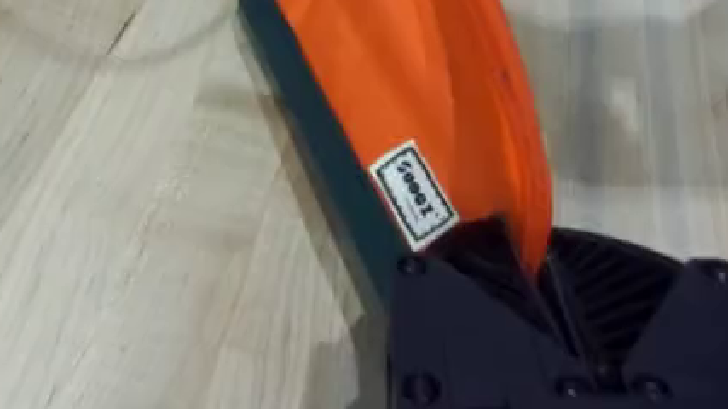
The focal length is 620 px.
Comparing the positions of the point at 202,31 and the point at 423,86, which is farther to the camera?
the point at 202,31

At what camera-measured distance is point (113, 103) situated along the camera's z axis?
278mm

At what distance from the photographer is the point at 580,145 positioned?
322mm

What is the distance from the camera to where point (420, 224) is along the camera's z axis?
20.8 cm

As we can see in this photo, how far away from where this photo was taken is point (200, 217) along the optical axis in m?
0.263

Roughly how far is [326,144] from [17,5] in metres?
0.173

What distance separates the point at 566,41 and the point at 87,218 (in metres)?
0.269

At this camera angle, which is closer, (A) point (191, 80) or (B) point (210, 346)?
(B) point (210, 346)

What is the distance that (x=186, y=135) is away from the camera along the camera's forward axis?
10.95 inches

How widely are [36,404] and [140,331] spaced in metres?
0.040

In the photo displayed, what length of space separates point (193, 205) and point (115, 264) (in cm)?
3.9

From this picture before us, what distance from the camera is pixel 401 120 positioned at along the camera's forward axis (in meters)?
0.211

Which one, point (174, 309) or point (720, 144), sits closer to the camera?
point (174, 309)

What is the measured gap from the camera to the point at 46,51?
0.282m

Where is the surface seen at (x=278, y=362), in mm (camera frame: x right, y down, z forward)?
(-33, 61, 244)

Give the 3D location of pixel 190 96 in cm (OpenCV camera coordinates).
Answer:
(-8.0, -5.0, 28.7)

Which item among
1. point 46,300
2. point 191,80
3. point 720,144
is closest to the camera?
point 46,300

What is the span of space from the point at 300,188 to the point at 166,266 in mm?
66

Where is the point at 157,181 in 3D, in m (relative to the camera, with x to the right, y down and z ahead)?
(-0.087, -0.010, 0.266)

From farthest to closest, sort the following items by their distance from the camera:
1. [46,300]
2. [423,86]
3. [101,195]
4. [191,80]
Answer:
[191,80] > [101,195] > [46,300] > [423,86]

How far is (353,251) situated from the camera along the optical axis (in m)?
0.269

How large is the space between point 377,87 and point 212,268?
0.334 ft

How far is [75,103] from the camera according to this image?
27.4 centimetres
